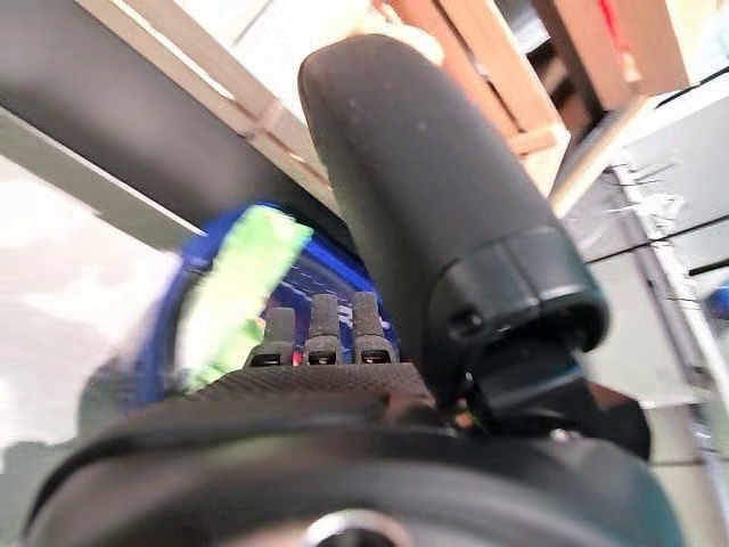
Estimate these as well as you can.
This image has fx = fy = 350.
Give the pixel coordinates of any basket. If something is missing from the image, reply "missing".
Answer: (x=172, y=309)
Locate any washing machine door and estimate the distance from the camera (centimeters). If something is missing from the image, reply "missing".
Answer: missing
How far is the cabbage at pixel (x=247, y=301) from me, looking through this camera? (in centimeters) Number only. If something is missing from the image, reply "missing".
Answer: missing
